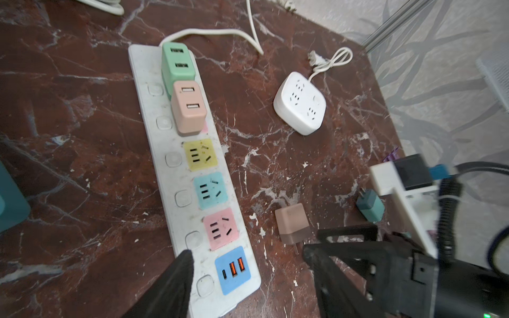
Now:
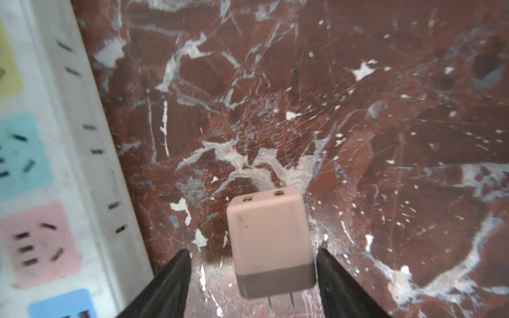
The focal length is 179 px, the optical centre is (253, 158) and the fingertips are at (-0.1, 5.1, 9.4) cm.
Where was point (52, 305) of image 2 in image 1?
[226, 256]
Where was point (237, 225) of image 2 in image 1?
[287, 214]
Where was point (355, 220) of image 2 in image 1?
[312, 217]
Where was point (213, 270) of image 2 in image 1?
[269, 247]
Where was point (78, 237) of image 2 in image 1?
[237, 222]
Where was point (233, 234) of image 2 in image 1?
[285, 218]
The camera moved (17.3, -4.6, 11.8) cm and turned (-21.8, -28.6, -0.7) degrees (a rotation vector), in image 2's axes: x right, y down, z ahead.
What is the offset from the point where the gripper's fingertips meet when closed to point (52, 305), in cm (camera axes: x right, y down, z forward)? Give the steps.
Same point in image 1: (226, 256)
Lens distortion: small
Without the rotation = (226, 256) rotated by (21.8, 28.6, 0.7) degrees = (316, 181)
Shift in x = 316 − 52 = 264 px
Pixels from centre = 316 − 253 = 63 px
Depth = (focal length × move right − pixels from centre × move ahead) ÷ shift = (179 × 17.3 − 63 × 11.8) ÷ 264 = (3096.7 − 743.4) ÷ 264 = 2353.3 ÷ 264 = 8.9 cm
Right of the camera ≈ -10.1 cm
Down from the camera ≈ 6.9 cm
From the fingertips = (right, down, depth) − fingertips = (-10.1, 6.9, 8.9) − (-0.1, 5.1, 9.4) = (-10.0, 1.8, -0.5) cm
Would the fingertips close on that exact spot? no
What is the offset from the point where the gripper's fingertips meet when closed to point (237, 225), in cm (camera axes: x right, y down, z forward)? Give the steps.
Same point in image 1: (287, 214)
Lens distortion: small
Without the rotation = (287, 214) rotated by (21.8, 28.6, 0.7) degrees = (395, 149)
Shift in x = 395 − 237 = 158 px
Pixels from centre = 395 − 253 = 142 px
Depth = (focal length × move right − pixels from centre × move ahead) ÷ shift = (179 × 17.3 − 142 × 11.8) ÷ 158 = (3096.7 − 1675.6) ÷ 158 = 1421.1 ÷ 158 = 9.0 cm
Right of the camera ≈ -0.8 cm
Down from the camera ≈ 3.2 cm
From the fingertips = (right, down, depth) − fingertips = (-0.8, 3.2, 9.0) − (-0.1, 5.1, 9.4) = (-0.7, -1.9, -0.4) cm
Would the fingertips close on that exact spot? no
